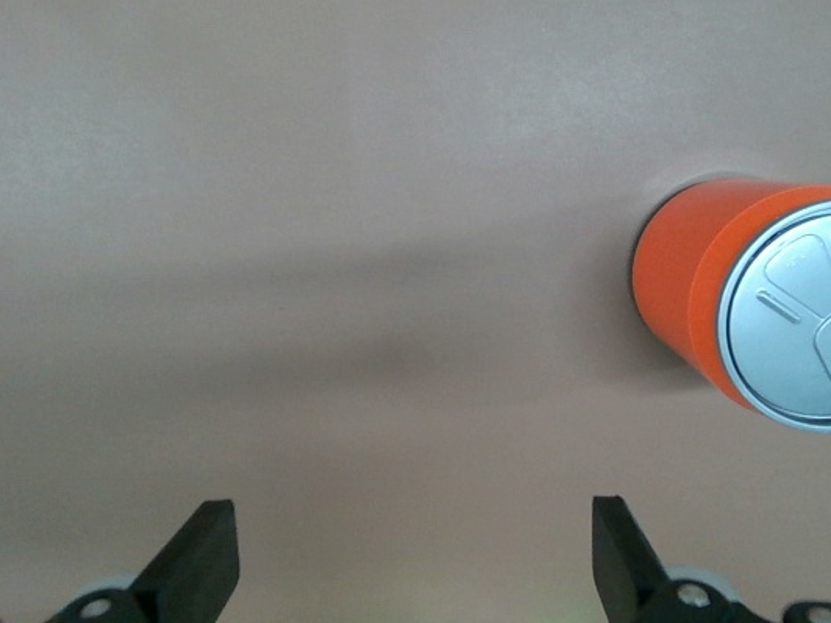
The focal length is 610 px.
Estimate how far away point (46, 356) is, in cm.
65.0
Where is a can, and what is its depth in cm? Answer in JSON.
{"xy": [800, 295], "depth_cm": 40.4}
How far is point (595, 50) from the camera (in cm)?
56.9
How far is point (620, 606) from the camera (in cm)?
12.4
